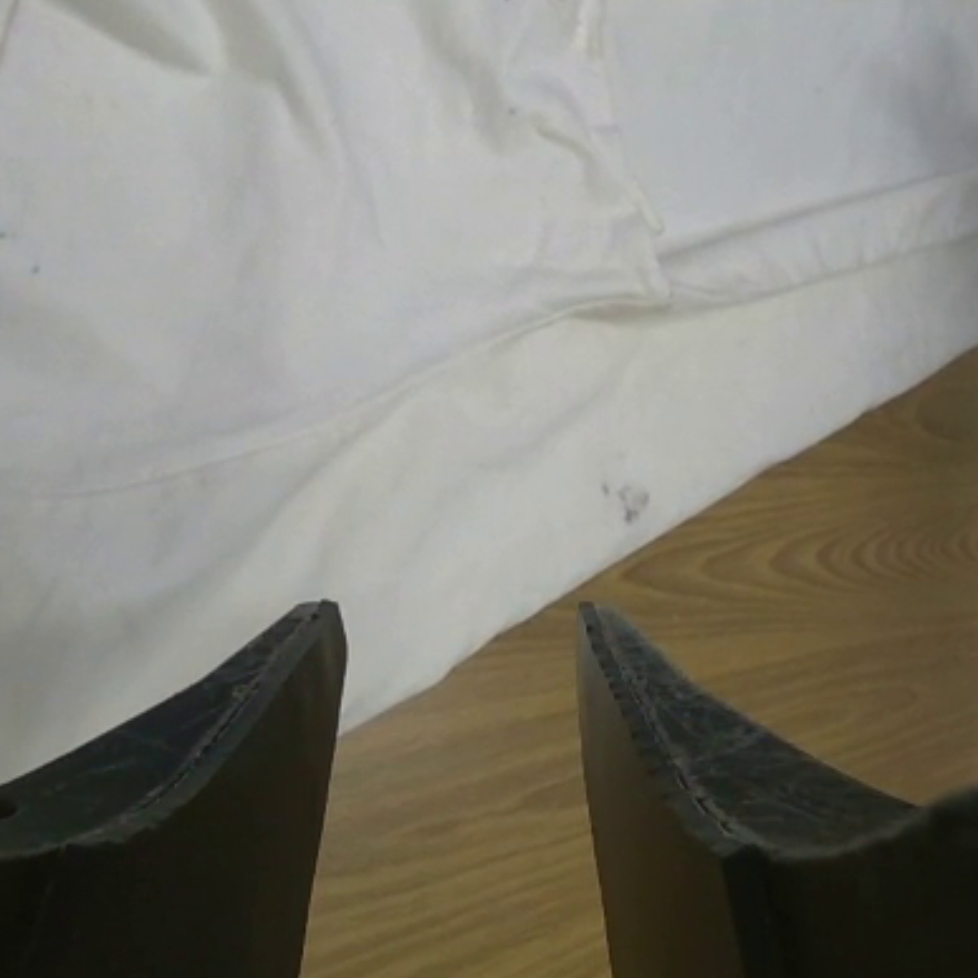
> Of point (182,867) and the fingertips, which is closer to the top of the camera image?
The fingertips
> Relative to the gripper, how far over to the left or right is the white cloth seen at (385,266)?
Left by 24mm
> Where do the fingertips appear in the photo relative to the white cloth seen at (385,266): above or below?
Below
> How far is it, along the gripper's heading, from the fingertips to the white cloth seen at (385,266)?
~142mm
